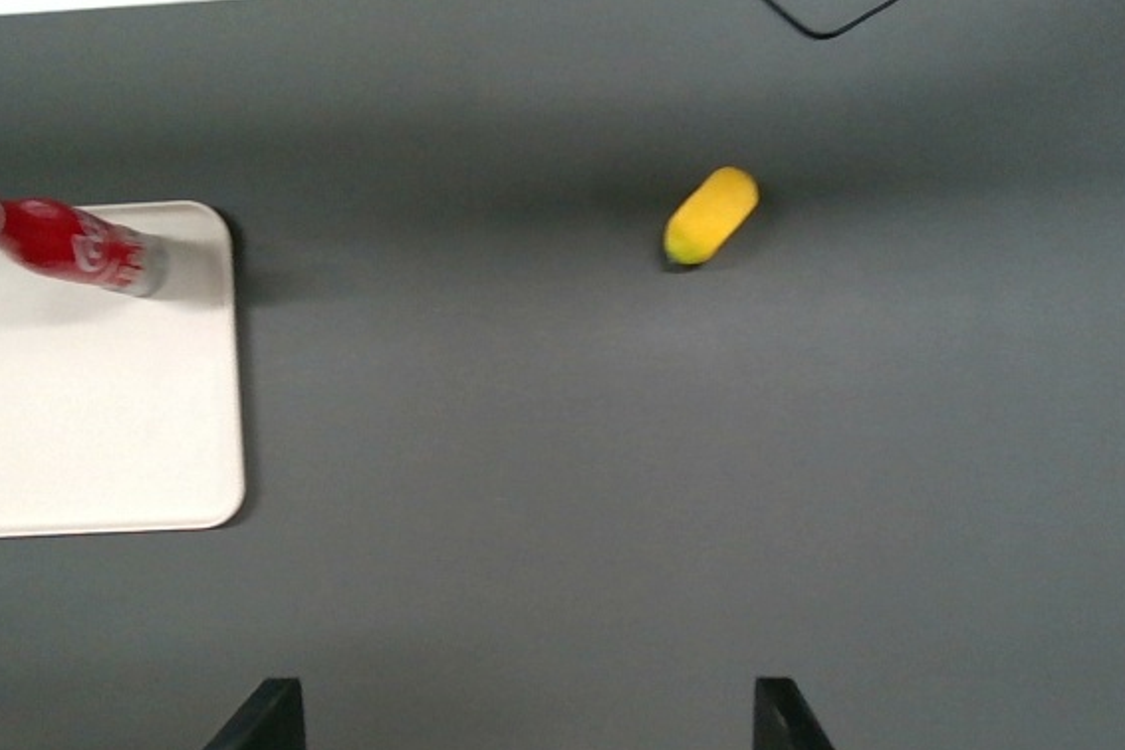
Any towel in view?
no
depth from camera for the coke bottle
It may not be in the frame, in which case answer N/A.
about 49.1 cm
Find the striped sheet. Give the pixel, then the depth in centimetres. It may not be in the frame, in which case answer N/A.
N/A
